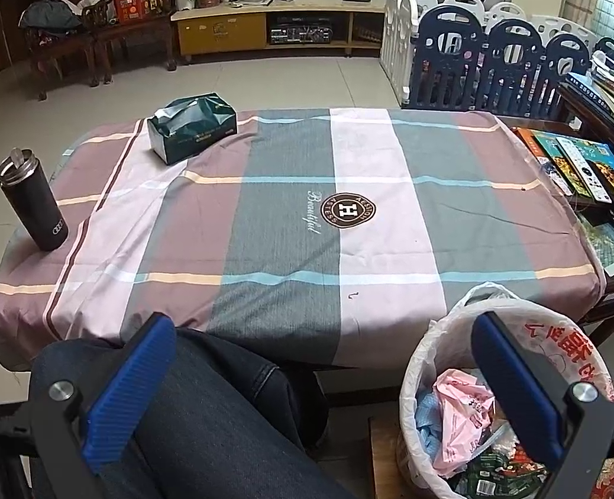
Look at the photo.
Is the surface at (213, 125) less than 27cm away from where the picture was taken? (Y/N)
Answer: N
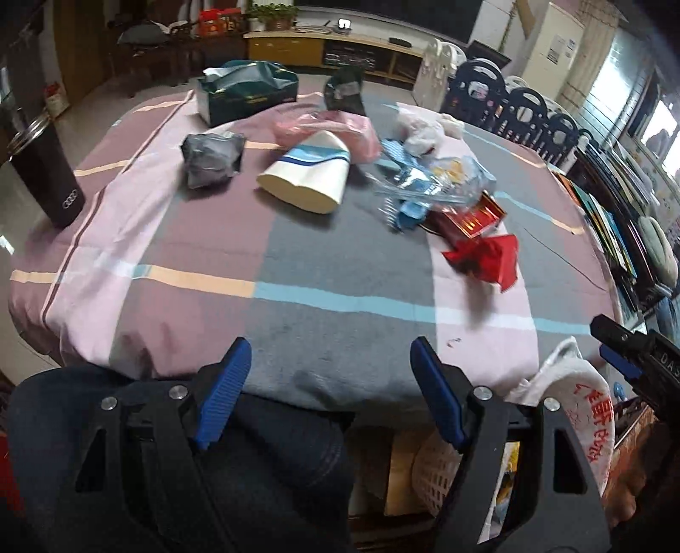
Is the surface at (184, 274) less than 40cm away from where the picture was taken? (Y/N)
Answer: Y
